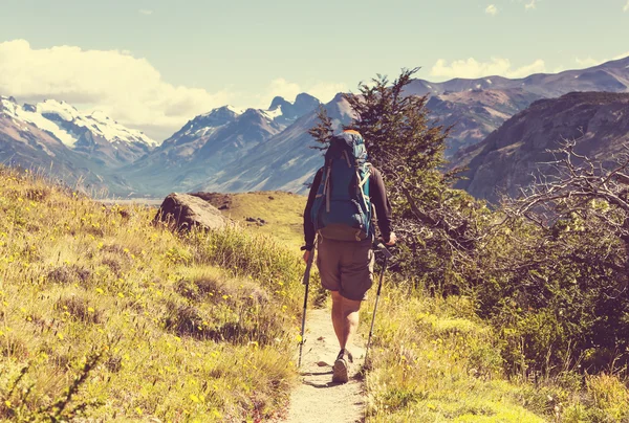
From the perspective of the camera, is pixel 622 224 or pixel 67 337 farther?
pixel 622 224

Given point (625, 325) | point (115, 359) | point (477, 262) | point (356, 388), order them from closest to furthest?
1. point (115, 359)
2. point (356, 388)
3. point (625, 325)
4. point (477, 262)

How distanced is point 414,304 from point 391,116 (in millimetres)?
16428

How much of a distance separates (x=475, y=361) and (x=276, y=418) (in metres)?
2.88

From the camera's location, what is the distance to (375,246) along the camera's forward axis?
541 centimetres

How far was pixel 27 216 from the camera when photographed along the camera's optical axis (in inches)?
304

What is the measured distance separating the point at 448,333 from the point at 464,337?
302mm

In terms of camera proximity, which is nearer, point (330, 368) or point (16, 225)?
point (330, 368)

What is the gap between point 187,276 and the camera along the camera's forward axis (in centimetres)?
686

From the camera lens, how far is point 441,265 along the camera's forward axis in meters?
10.0

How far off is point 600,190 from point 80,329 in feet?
24.2

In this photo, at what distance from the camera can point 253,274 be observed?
324 inches

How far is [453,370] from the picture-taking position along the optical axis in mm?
5211

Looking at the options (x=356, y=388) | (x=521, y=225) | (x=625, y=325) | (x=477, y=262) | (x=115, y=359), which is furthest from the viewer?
(x=521, y=225)

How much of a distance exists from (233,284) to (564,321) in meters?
4.97

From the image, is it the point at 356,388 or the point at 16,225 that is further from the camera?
the point at 16,225

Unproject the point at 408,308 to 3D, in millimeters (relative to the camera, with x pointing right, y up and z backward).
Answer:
(1616, -1670, -8016)

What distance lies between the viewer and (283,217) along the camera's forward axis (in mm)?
54344

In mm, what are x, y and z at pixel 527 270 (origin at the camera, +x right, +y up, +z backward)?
(3921, -1089, -8555)

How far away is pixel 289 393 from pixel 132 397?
1.74 meters

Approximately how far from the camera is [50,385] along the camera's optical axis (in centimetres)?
332

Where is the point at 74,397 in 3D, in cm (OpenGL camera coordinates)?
(-172, -134, -335)

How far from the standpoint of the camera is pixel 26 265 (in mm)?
5312
